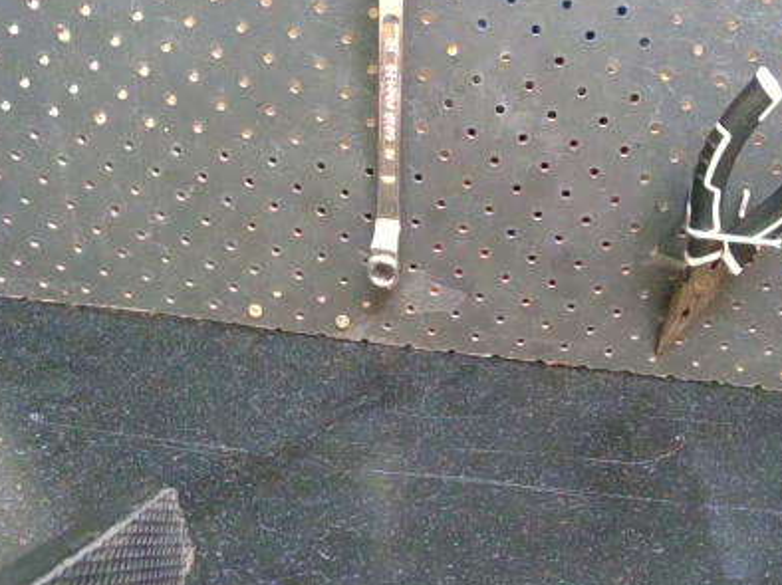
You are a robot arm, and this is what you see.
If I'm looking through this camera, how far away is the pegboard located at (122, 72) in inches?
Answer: 12.8 in
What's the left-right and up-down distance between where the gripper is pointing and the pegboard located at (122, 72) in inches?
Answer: 7.8 in left; 1.0 in up
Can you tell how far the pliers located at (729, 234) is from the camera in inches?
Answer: 12.0 in
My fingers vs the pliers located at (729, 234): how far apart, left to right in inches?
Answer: 4.1 in right
